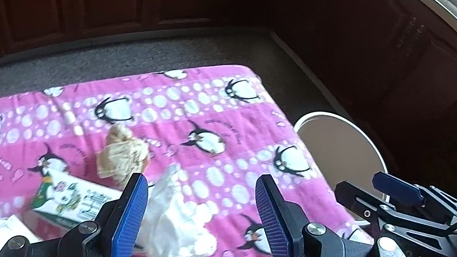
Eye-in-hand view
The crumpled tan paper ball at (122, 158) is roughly 1.9 inches across.
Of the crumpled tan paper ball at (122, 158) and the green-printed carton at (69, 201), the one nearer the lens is the green-printed carton.
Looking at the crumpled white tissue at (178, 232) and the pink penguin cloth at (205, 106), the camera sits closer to the crumpled white tissue.
